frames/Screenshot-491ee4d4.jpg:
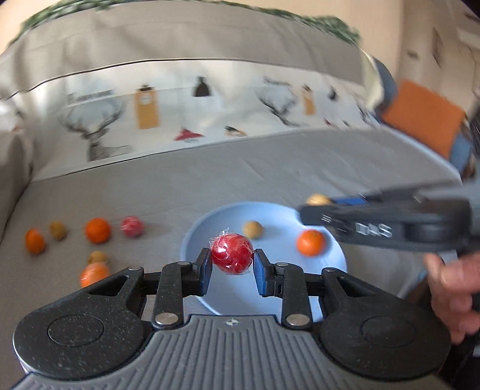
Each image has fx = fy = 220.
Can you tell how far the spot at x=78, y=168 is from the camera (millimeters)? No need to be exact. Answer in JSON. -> {"value_mm": 426}
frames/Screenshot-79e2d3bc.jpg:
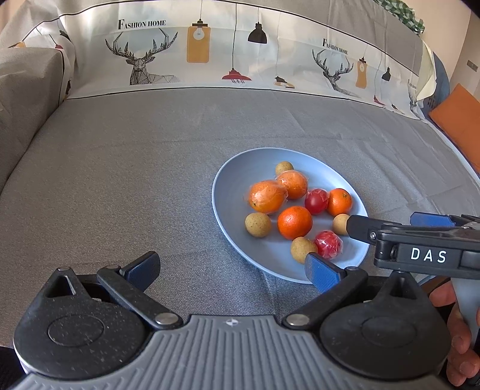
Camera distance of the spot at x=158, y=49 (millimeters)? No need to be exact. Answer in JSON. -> {"value_mm": 465}
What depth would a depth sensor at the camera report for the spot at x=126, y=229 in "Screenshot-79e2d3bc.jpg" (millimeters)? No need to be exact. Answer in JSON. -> {"value_mm": 217}
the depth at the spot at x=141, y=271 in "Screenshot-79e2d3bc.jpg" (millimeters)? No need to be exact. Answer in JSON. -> {"value_mm": 111}
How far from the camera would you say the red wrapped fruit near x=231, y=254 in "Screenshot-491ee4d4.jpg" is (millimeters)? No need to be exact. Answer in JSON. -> {"value_mm": 146}
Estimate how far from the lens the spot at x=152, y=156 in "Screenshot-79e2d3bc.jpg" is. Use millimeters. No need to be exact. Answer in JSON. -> {"value_mm": 298}
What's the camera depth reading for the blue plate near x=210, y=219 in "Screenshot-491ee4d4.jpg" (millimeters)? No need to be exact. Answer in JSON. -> {"value_mm": 298}
